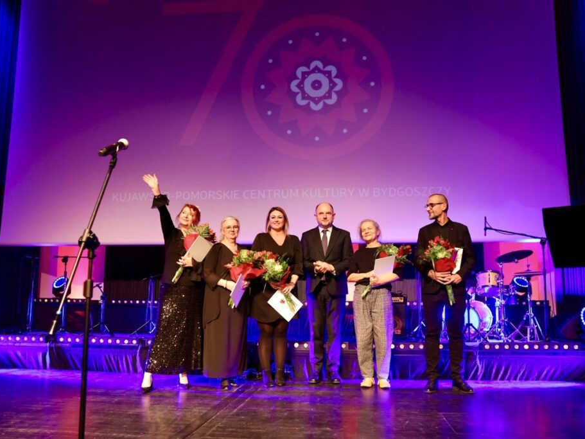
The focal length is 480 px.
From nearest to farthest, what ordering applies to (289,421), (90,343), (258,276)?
(289,421), (258,276), (90,343)

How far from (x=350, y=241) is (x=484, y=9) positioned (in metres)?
3.54

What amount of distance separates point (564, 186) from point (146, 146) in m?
5.12

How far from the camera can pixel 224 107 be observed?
6.26 m

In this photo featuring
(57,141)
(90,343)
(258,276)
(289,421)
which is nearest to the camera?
(289,421)

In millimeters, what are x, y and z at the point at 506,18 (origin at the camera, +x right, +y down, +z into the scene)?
(2611, -2446, 5874)

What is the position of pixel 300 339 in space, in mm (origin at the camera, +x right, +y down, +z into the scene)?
(95, 1358, 5499)

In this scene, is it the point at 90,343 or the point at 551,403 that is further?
the point at 90,343

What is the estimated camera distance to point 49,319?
7293 millimetres

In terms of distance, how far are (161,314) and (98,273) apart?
3846 mm

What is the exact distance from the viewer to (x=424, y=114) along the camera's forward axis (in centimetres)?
585

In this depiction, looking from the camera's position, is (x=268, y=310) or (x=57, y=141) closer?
(x=268, y=310)

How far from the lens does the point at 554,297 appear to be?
22.3 feet

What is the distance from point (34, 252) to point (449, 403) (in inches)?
255

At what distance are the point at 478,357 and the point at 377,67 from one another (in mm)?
3601

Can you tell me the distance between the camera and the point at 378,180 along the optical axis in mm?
5808

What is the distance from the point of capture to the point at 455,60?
19.3 ft

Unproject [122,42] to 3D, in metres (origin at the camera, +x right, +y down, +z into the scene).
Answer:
(-2.30, -2.40, 6.60)

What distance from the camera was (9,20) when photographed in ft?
24.0

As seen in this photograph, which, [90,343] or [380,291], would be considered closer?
[380,291]

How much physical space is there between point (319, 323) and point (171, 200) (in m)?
2.68

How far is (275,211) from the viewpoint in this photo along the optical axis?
4.56m

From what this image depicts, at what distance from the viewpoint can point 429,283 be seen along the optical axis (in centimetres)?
427
